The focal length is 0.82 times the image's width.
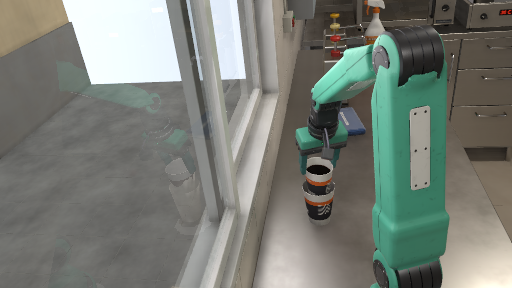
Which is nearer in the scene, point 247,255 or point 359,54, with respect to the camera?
point 359,54

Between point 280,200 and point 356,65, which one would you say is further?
point 280,200

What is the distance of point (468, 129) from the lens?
8.617 ft

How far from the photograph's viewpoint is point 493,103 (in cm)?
251.9

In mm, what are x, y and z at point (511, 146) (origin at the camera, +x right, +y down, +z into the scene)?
(1607, 16, 2666)

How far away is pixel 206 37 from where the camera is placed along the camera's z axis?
72.6 cm

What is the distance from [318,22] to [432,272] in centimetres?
238.0

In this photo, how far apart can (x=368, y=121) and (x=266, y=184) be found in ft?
1.864

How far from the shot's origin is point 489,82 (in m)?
2.458

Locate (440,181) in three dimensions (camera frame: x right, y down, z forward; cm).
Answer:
(25.8, 5.2, 59.2)

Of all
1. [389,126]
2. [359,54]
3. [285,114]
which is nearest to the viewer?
[389,126]

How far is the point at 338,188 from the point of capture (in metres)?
1.238

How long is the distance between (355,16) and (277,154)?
149.2cm

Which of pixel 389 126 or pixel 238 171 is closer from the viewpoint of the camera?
pixel 389 126

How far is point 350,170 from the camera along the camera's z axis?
4.299 feet

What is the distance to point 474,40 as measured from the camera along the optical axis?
7.716 feet

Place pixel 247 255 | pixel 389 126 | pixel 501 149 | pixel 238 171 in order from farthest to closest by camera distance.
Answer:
pixel 501 149
pixel 238 171
pixel 247 255
pixel 389 126

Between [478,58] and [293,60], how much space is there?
3.672ft

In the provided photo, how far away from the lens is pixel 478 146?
2.699 metres

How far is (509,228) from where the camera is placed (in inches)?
88.07

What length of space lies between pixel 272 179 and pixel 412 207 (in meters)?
0.747

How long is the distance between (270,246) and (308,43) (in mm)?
1678

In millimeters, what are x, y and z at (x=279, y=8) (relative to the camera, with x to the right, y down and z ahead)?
(85, -492, 1540)
